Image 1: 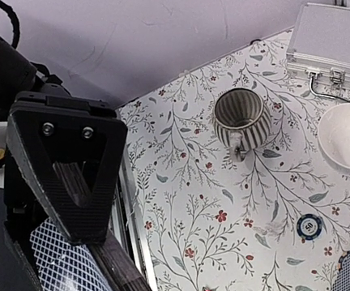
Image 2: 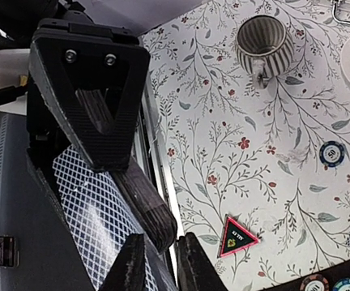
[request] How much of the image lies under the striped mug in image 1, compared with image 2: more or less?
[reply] less
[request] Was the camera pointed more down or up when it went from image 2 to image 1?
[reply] up
